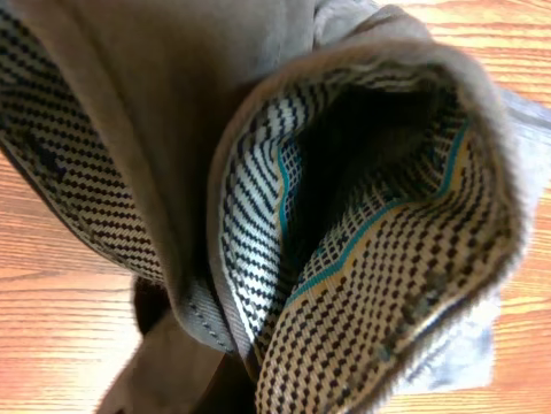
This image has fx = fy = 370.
Operator: What's the depth to the spot at column 72, row 390? I need it in mm.
Robot: Its depth is about 338 millimeters.
Operator: Work out how far the spot at column 493, row 29 is from the camera's viewpoint. I need it in mm.
Robot: Somewhere near 333 millimeters.
Operator: the depth at the spot at column 541, row 254? I need it in mm.
Robot: I'd say 401 millimeters.
